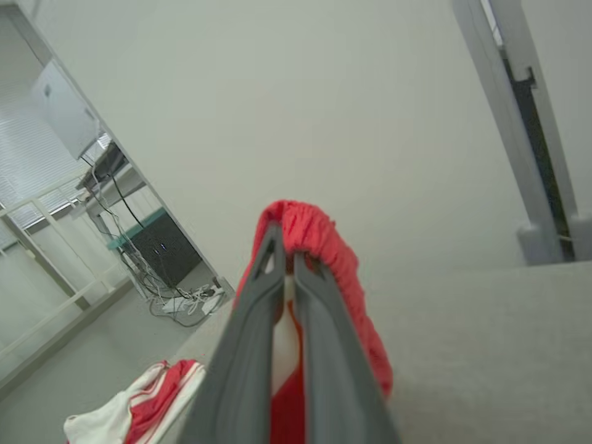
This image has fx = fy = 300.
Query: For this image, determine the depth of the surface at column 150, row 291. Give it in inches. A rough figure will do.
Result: 76
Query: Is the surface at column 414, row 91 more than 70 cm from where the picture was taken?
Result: no
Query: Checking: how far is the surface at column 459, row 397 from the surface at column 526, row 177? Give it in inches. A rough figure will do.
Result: 18
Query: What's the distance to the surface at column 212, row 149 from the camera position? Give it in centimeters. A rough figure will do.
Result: 81
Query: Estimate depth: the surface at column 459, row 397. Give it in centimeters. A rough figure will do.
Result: 23
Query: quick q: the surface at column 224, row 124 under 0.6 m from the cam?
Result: no
